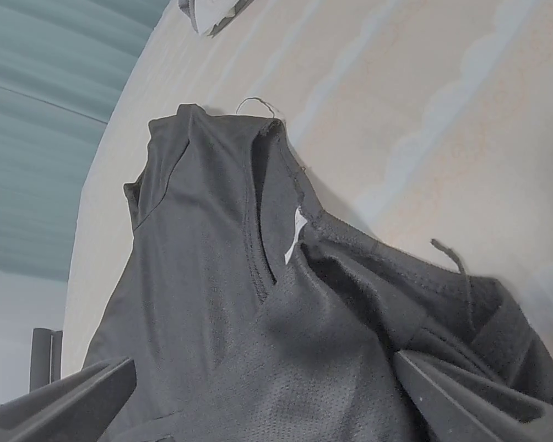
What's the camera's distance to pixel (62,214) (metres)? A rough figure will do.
about 1.8m
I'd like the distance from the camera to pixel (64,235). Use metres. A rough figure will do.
about 1.9m
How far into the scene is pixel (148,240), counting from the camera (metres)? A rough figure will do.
about 0.3m
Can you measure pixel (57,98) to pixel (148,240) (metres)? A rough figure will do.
about 1.6m
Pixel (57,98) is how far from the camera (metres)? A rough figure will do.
about 1.2m
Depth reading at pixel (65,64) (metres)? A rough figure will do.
about 1.1m
